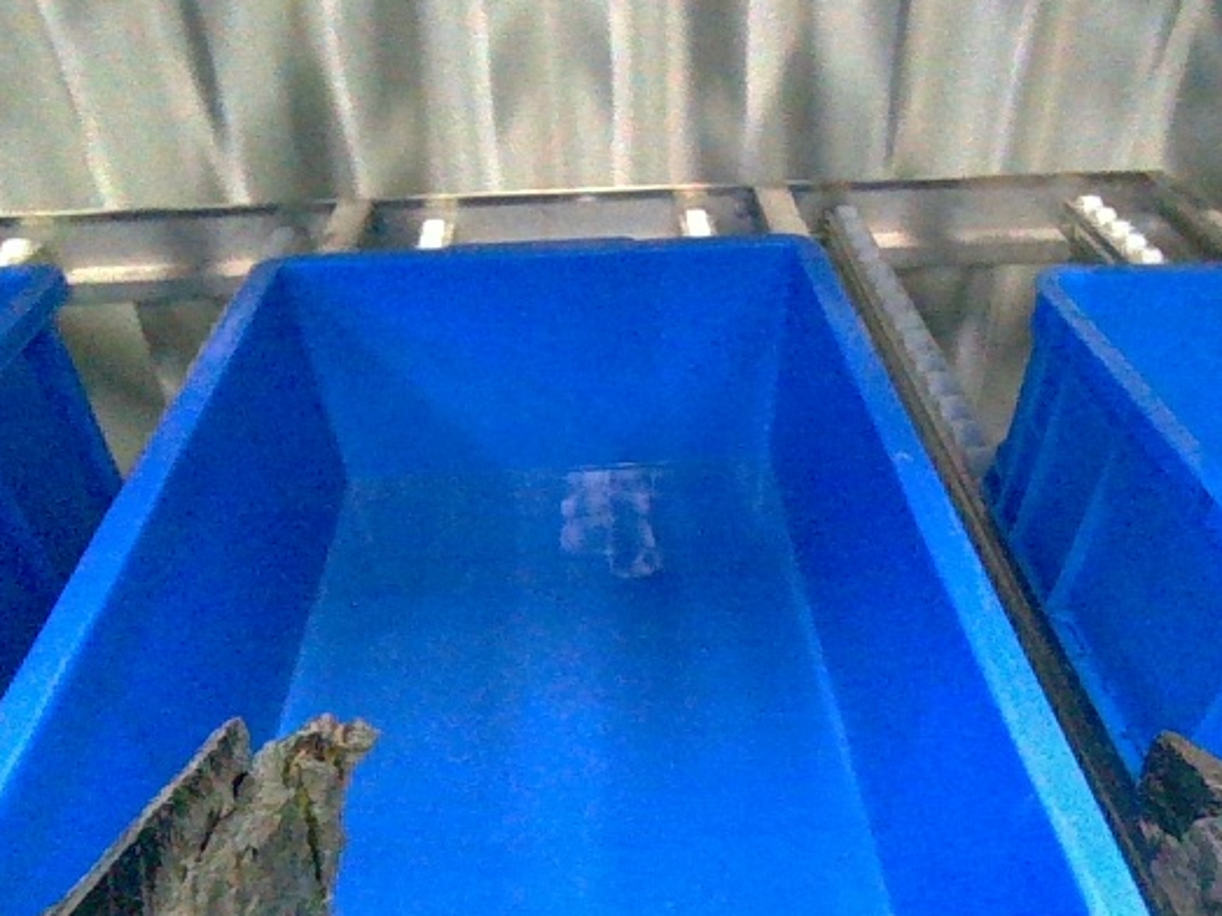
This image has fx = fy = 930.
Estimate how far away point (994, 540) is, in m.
0.56
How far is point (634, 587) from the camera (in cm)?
62.3
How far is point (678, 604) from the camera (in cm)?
61.1
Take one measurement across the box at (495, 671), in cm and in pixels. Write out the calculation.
True span ≈ 35.9 cm
Edges: (11, 691), (1022, 650)
Apparent span = √((1022 − 11)² + (691 − 650)²) = 1012 px
